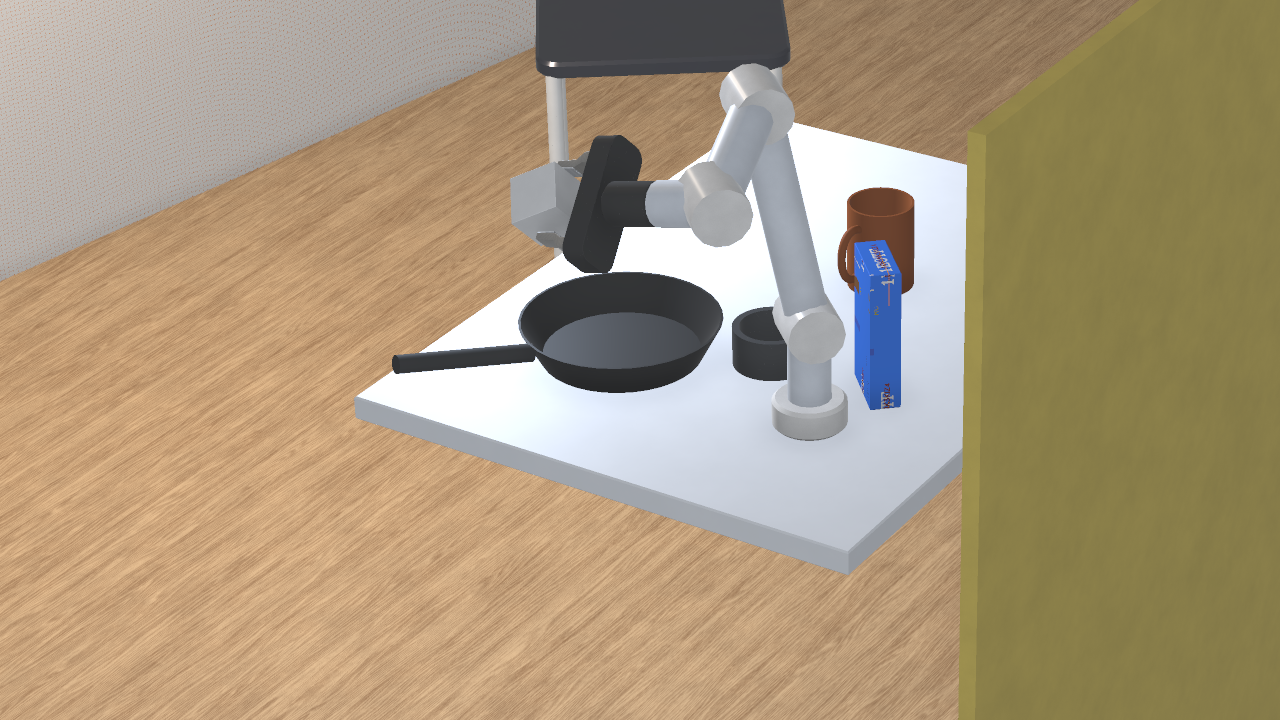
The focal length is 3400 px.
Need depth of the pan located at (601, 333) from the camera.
About 4.03 m.

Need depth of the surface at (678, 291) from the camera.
About 4.05 m.

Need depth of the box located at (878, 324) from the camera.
About 3.80 m.

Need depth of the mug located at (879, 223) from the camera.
About 4.04 m.

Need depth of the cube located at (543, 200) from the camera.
About 3.60 m.

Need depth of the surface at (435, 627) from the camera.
About 5.14 m.

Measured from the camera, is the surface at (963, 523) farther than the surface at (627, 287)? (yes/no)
no

